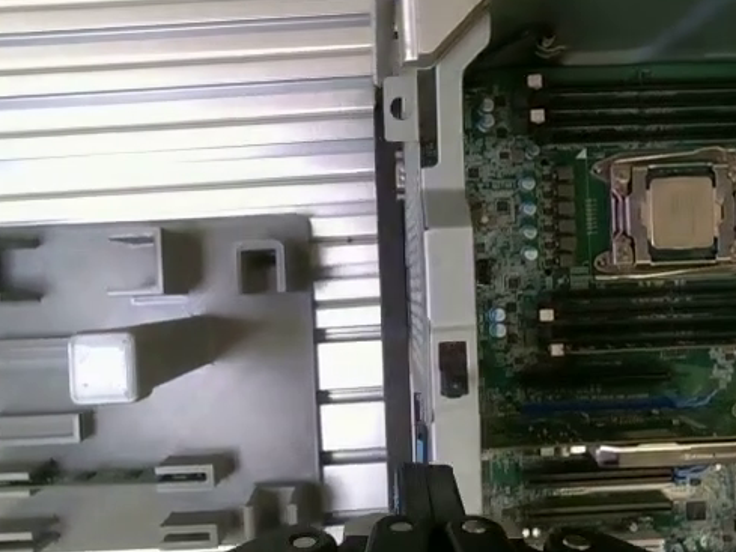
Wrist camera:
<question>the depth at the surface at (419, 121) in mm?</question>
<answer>Approx. 224 mm.</answer>
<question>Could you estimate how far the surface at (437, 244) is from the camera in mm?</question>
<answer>Approx. 205 mm.</answer>
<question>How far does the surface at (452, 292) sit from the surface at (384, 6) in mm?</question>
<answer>Approx. 114 mm.</answer>
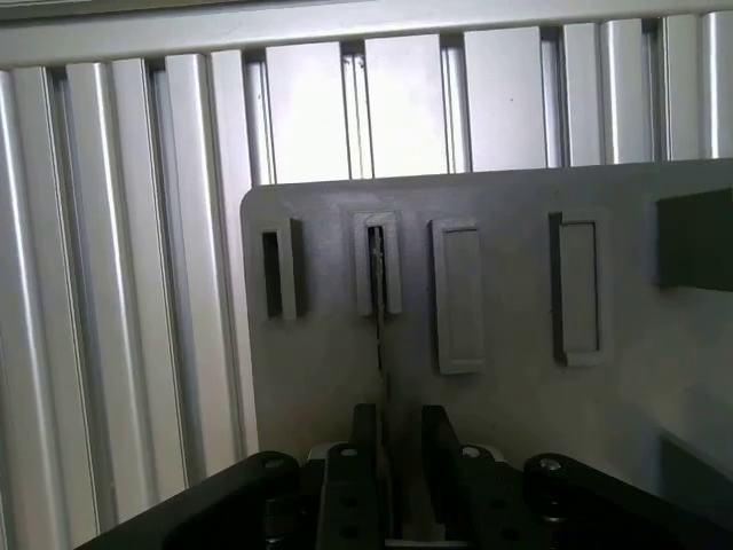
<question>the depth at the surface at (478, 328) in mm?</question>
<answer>Approx. 170 mm.</answer>
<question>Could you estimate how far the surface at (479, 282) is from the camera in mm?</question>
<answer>Approx. 169 mm.</answer>
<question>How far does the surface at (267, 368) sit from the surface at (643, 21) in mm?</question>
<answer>Approx. 205 mm.</answer>
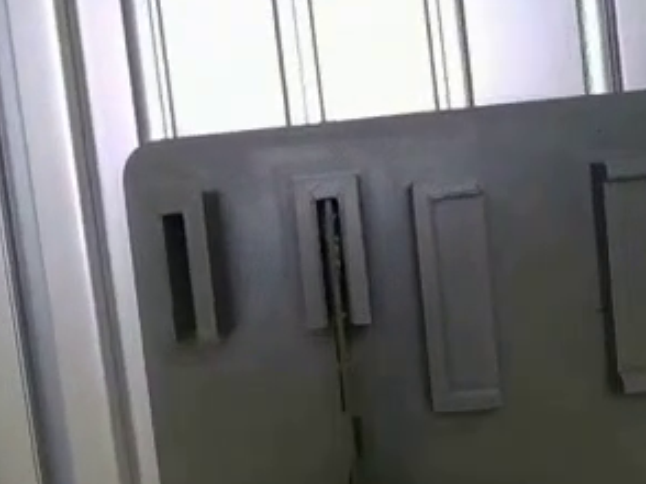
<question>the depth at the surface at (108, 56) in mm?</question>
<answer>Approx. 230 mm.</answer>
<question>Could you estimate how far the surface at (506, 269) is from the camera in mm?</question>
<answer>Approx. 223 mm.</answer>
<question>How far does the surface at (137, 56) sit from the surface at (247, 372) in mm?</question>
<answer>Approx. 89 mm.</answer>
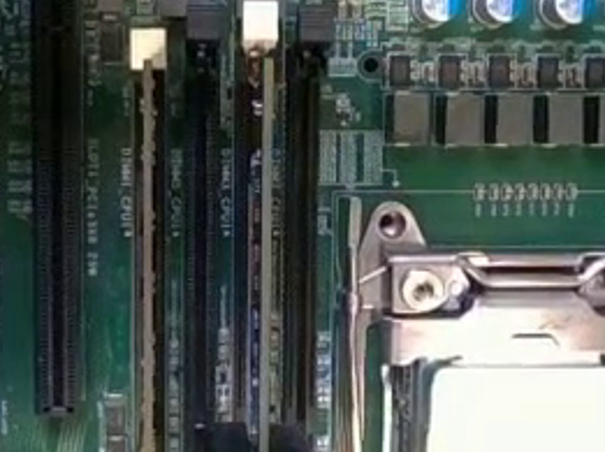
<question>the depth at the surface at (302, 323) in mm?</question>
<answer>Approx. 187 mm.</answer>
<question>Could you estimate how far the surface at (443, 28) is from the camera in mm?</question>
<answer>Approx. 188 mm.</answer>
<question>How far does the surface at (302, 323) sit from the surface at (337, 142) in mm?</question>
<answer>Approx. 37 mm.</answer>
